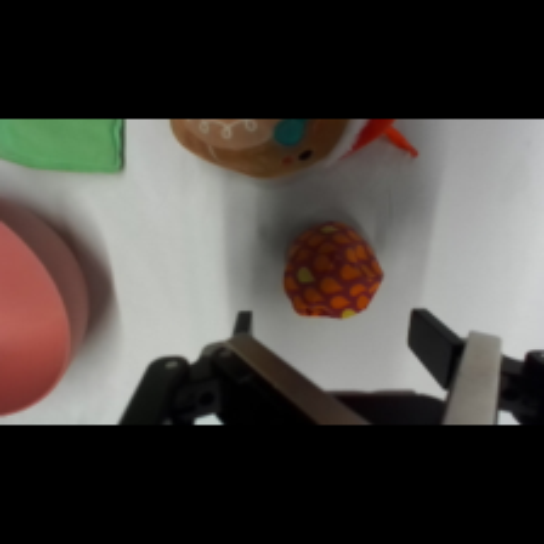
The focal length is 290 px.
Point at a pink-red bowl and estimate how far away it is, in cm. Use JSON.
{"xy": [30, 309], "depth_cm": 25.0}
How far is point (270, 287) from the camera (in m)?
0.244
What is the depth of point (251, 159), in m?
0.156
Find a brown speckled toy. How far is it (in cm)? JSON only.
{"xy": [256, 144], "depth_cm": 14.6}
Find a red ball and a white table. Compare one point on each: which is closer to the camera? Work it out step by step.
Red ball: pixel (333, 270), depth ≈ 17.9 cm
White table: pixel (183, 244), depth ≈ 23.2 cm
Compare the depths: 17.9 < 23.2
Closer to the camera: red ball
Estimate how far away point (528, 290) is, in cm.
24.2
